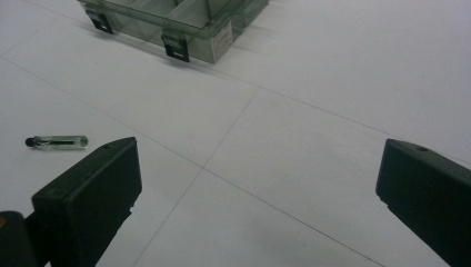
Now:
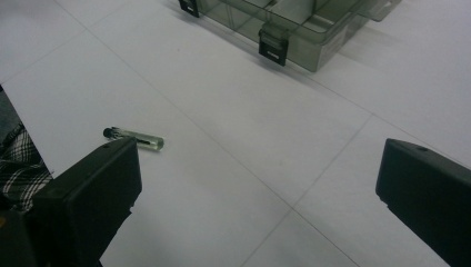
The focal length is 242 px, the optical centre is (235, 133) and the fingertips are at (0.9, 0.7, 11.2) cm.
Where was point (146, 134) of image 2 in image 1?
[69, 135]
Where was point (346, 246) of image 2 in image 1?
[245, 185]
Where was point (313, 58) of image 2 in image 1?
[209, 51]
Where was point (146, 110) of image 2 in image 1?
[68, 117]
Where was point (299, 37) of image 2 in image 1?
[195, 36]
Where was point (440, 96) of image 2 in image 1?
[306, 66]
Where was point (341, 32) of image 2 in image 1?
[226, 29]
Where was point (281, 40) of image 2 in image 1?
[179, 40]
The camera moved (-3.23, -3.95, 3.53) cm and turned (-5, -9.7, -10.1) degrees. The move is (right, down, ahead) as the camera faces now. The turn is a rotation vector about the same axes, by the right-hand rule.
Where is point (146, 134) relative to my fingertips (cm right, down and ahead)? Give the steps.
In image 1: (69, 135)
Lens distortion: small
With the camera's turn undone = (69, 135) rotated by (5, 9.7, 10.1) degrees = (126, 91)
Shift in y = 91 − 134 = -43 px
Pixels from centre = 91 − 133 = -42 px
Depth = (focal length × move down − pixels from centre × move ahead) / shift = (242 × (-3.95) − (-42) × 3.53) / (-43) = (-955.9 − (-148.26)) / (-43) = -807.64 / (-43) = 18.8 cm
Right of the camera = (x − centre x) × depth / focal length = (146 − 235) × 18.8 / 242 = -6.9 cm
Down from the camera = (y − centre y) × depth / focal length = (134 − 133) × 18.8 / 242 = 0.1 cm
From the fingertips = (right, down, depth) − fingertips = (-6.9, 0.1, 18.8) − (0.9, 0.7, 11.2) = (-7.8, -0.6, 7.6) cm
Between the fingers? no
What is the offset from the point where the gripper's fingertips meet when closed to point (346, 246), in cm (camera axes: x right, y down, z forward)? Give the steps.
In image 1: (245, 185)
Lens distortion: small
With the camera's turn undone = (245, 185) rotated by (5, 9.7, 10.1) degrees = (279, 169)
Shift in y = 169 − 246 = -77 px
Pixels from centre = 169 − 133 = 36 px
Depth = (focal length × move down − pixels from centre × move ahead) / shift = (242 × (-3.95) − 36 × 3.53) / (-77) = (-955.9 − 127.08) / (-77) = -1082.98 / (-77) = 14.1 cm
Right of the camera = (x − centre x) × depth / focal length = (346 − 235) × 14.1 / 242 = 6.5 cm
Down from the camera = (y − centre y) × depth / focal length = (246 − 133) × 14.1 / 242 = 6.6 cm
From the fingertips = (right, down, depth) − fingertips = (6.5, 6.6, 14.1) − (0.9, 0.7, 11.2) = (5.6, 5.9, 2.9) cm
Between the fingers? no
